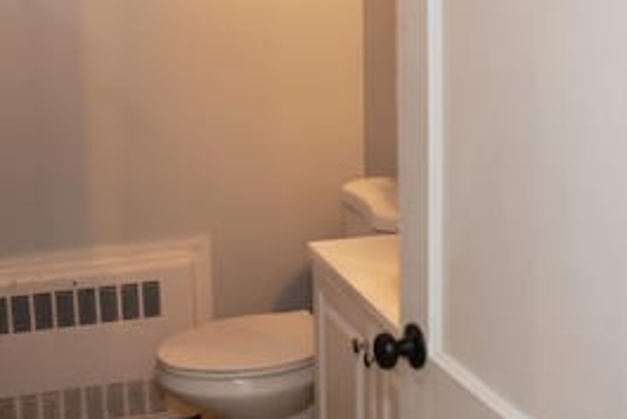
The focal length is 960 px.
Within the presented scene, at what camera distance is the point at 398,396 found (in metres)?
1.67

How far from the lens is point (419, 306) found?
4.72 ft

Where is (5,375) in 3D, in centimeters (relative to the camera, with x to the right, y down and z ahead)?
(-94, 50, 304)

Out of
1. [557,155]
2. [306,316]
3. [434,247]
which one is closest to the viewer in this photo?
[557,155]

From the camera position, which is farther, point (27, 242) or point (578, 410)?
point (27, 242)

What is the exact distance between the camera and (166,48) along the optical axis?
9.89 feet

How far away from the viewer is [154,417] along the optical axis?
10.6 feet

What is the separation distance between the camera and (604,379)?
3.36 feet

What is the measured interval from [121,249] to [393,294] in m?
1.51

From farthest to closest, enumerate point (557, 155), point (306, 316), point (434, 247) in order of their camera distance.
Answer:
point (306, 316)
point (434, 247)
point (557, 155)

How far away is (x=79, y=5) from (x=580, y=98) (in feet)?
7.24

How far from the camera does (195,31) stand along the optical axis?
3020 mm

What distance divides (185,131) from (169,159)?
105mm

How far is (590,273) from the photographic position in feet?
3.38

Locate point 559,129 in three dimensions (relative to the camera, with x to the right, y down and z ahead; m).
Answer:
(0.27, -0.09, 1.05)

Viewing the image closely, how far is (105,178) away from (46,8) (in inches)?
21.9

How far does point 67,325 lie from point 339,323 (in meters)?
1.31

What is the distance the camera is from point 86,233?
308 centimetres

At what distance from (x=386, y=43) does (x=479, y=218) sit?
1801 millimetres

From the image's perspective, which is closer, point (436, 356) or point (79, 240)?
point (436, 356)

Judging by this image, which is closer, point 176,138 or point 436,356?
point 436,356

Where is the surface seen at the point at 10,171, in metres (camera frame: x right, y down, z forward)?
(-0.92, -0.12, 2.97)

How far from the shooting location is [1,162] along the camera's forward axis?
2955 mm
